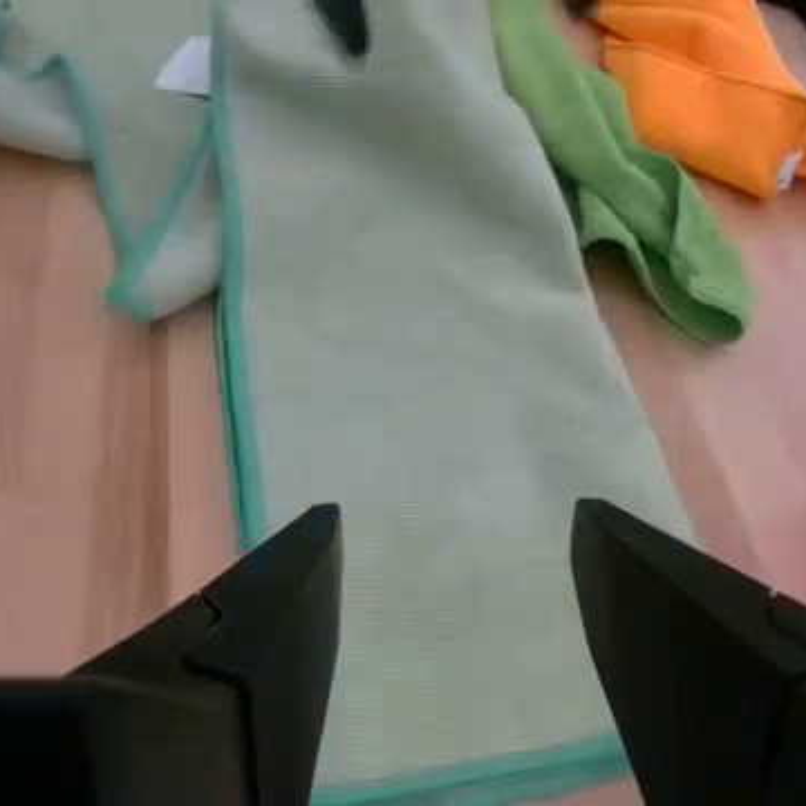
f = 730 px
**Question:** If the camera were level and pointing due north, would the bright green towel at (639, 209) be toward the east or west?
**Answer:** east

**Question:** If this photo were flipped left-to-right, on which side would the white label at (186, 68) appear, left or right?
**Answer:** right

